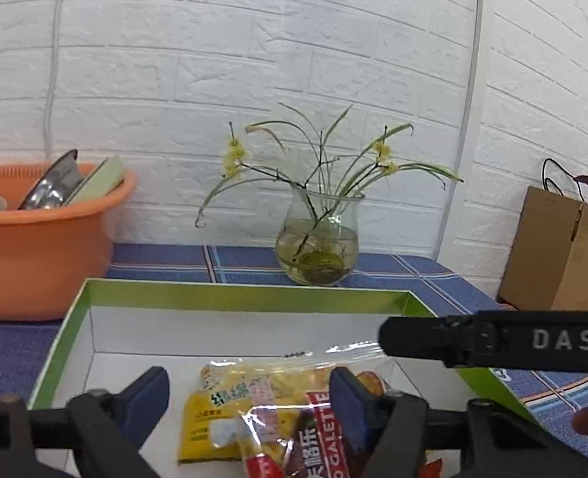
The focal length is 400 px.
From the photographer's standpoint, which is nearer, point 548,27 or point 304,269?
point 304,269

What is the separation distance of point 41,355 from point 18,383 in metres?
0.041

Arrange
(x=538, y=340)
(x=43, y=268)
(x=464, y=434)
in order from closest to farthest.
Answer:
1. (x=464, y=434)
2. (x=538, y=340)
3. (x=43, y=268)

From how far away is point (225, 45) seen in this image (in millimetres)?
507

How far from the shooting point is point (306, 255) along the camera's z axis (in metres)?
0.501

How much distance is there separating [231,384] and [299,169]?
0.407m

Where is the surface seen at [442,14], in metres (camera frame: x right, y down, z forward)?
(0.253, -0.381, 0.573)

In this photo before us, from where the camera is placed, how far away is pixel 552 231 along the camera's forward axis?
67.3 centimetres

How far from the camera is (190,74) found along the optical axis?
19.95 inches

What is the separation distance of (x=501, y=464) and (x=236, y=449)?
0.172 m

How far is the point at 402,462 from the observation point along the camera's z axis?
0.066m

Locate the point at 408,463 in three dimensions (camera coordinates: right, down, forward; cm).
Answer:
(2.2, 4.2, 6.6)

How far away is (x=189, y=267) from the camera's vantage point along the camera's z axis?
1.653 feet

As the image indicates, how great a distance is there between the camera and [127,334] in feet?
0.961

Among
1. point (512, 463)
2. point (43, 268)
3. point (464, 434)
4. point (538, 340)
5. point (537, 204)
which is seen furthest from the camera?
point (537, 204)

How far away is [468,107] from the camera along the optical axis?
636 millimetres

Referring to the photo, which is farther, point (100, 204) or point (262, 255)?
point (262, 255)

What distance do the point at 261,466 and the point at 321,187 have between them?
38.4 cm

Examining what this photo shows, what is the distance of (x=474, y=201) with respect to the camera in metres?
0.708

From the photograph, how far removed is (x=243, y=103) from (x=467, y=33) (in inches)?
16.44

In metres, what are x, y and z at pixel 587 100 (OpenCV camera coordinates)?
(0.691, -0.341, 0.721)

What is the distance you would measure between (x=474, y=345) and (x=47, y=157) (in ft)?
1.833

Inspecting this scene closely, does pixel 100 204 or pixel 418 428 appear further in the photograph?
pixel 100 204
